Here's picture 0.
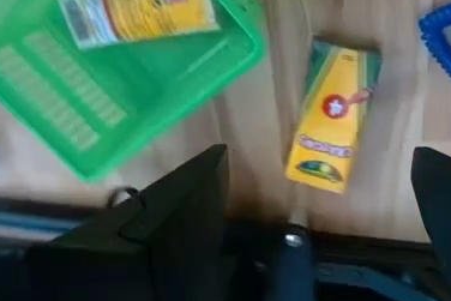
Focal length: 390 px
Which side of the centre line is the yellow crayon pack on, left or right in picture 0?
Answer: right
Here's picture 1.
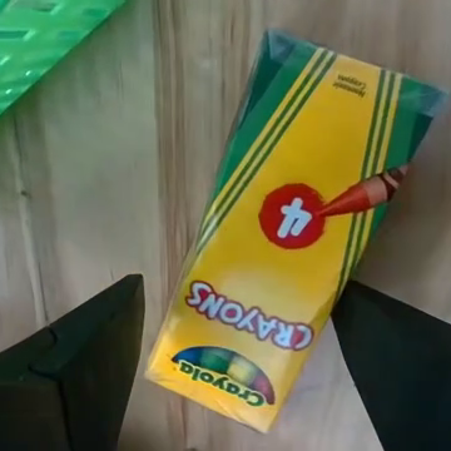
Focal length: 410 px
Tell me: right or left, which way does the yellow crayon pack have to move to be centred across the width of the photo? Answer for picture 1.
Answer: left
